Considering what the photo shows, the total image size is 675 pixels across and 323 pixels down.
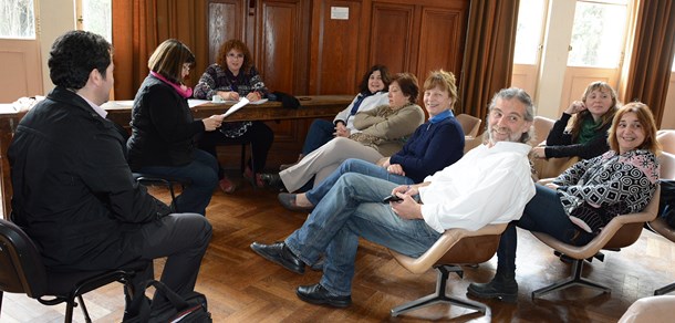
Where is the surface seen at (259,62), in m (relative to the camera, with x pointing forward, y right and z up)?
(5.07, -0.73, 0.92)

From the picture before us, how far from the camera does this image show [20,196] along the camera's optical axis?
1737 millimetres

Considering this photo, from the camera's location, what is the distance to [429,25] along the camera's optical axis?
5637 millimetres

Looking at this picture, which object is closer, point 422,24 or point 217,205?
point 217,205

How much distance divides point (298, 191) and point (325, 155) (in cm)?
47

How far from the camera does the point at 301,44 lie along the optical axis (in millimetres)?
5141

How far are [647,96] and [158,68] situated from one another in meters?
6.34

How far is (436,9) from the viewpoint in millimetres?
5617

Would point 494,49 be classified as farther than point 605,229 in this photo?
Yes

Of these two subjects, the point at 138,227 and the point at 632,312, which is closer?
the point at 632,312

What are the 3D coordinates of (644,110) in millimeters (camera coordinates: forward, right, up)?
(2605, 1475, 247)

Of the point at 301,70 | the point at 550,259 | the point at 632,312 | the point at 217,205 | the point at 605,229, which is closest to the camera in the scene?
the point at 632,312

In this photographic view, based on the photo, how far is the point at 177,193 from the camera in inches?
164

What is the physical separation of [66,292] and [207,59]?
11.2 feet

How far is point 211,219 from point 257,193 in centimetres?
73

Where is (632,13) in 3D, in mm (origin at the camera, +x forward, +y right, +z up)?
(6672, 3627, 1817)

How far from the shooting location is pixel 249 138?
4418 millimetres

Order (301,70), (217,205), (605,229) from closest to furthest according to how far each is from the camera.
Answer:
(605,229)
(217,205)
(301,70)

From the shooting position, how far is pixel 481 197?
6.81 ft

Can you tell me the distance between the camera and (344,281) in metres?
2.53

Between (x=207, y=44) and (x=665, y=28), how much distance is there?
5525 millimetres

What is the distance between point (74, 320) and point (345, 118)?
8.55 ft

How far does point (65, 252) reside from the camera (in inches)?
68.4
